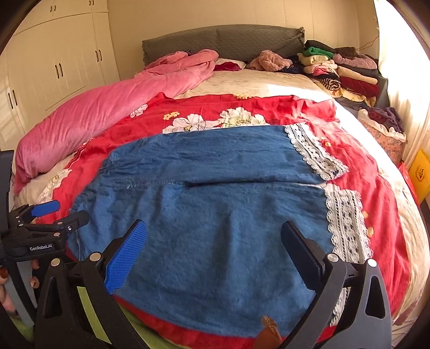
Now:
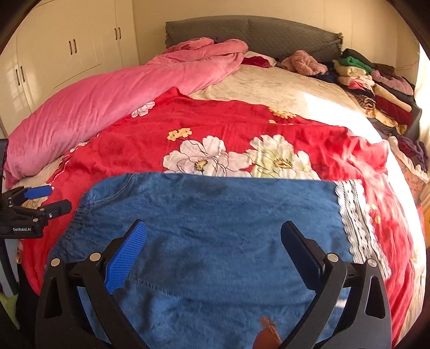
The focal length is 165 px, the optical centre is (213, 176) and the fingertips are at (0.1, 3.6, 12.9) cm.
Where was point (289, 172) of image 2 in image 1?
[247, 124]
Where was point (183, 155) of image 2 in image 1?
[175, 126]
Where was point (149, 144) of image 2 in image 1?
[151, 124]
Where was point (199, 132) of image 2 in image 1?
[184, 112]
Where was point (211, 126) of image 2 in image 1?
[192, 108]
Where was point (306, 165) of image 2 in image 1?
[261, 121]
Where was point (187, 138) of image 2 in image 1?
[177, 116]
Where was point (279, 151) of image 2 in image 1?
[240, 116]
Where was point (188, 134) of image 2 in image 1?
[177, 114]
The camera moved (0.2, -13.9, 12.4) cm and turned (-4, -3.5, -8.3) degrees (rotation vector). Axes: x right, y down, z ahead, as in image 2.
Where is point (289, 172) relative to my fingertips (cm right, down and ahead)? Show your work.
In image 1: (247, 124)
Lens distortion: too large to triangulate
Depth by eye ≈ 26.9 cm
Right of the camera ≈ 13.4 cm
Down from the camera ≈ -0.7 cm
Offset = (right, down, depth) - fingertips = (13.4, -0.7, 26.9) - (0.1, 3.6, 12.9) = (13.3, -4.3, 14.0) cm
If I closed now, would that point be between the fingertips? no
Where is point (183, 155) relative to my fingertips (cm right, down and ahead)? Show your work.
In image 1: (175, 126)
Lens distortion: too large to triangulate
Depth by eye ≈ 29.7 cm
Right of the camera ≈ -5.5 cm
Down from the camera ≈ -3.9 cm
Offset = (right, down, depth) - fingertips = (-5.5, -3.9, 29.7) - (0.1, 3.6, 12.9) = (-5.6, -7.5, 16.8) cm
If I closed now, would that point be between the fingertips? no
